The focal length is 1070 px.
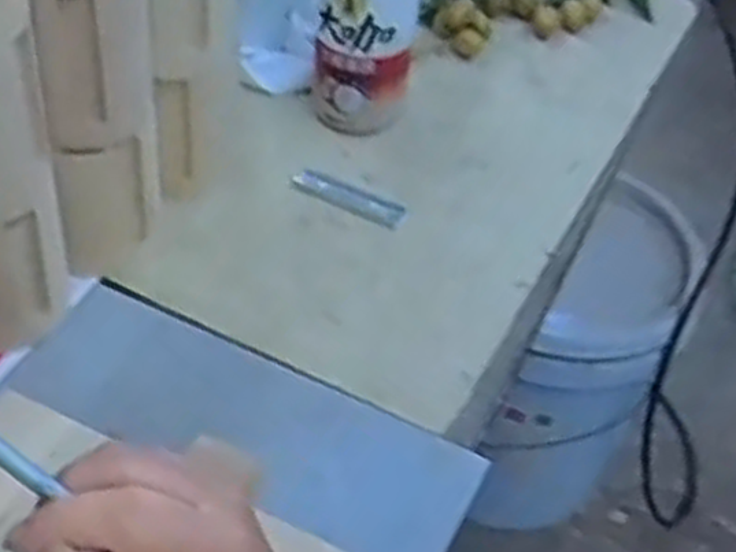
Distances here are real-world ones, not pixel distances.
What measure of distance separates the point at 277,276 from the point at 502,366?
0.481 feet

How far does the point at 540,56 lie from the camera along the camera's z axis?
851 mm

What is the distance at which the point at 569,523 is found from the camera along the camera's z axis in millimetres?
1389

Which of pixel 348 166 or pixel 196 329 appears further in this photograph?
pixel 348 166

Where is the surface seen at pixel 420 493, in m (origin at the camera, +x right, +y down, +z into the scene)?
(0.027, 0.113, 0.560)

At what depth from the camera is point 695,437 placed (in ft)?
4.897

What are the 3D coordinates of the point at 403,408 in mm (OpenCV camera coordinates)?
(20, 74, 604)

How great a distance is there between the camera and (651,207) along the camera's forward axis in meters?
1.230

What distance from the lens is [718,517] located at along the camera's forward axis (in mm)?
1436

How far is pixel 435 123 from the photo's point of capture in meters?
0.757

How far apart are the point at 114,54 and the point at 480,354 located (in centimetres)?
27.3

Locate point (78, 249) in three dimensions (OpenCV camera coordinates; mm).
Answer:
(-170, -15, 621)

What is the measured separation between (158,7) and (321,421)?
0.246m

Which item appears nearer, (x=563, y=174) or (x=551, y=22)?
(x=563, y=174)

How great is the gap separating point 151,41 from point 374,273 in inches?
7.64

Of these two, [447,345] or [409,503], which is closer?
[409,503]

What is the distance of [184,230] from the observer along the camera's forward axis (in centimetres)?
66.8

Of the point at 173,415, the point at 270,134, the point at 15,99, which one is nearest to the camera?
the point at 15,99

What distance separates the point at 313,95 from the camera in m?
0.764

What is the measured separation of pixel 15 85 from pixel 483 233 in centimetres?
31.2

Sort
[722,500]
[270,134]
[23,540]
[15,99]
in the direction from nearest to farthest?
[23,540] < [15,99] < [270,134] < [722,500]

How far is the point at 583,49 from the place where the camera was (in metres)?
0.859

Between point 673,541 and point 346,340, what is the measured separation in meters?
0.905
